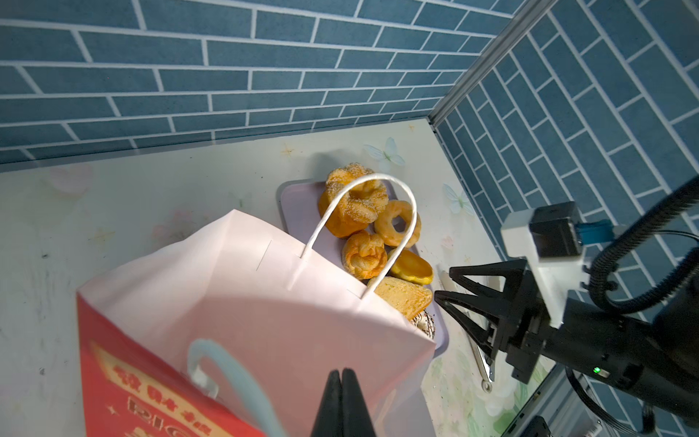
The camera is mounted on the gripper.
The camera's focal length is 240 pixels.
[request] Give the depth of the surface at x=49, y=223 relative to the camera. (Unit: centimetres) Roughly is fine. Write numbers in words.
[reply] thirty-four centimetres
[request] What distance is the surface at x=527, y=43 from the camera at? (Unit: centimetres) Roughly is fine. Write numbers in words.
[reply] fifty-seven centimetres
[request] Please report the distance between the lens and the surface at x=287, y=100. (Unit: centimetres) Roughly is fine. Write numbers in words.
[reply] forty-seven centimetres
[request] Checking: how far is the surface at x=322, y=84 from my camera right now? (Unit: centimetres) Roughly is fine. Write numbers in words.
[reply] forty-seven centimetres
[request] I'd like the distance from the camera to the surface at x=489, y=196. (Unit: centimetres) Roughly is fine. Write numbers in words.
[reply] seventy-two centimetres
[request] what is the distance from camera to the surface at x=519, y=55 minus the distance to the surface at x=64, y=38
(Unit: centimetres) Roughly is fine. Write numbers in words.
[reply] thirty-three centimetres
